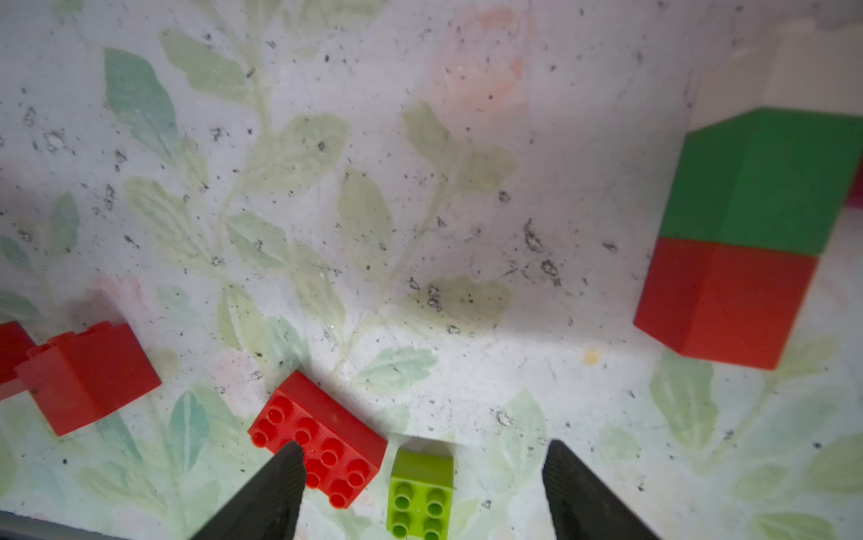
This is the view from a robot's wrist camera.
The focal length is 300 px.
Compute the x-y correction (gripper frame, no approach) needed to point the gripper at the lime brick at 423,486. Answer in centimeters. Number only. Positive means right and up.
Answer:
(-0.1, -6.1)
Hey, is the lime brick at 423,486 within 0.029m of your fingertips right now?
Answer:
No
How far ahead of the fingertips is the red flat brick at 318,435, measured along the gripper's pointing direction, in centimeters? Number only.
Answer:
3.9
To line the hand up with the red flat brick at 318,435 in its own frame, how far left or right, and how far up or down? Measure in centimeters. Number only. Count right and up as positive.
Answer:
(-5.3, -4.2)
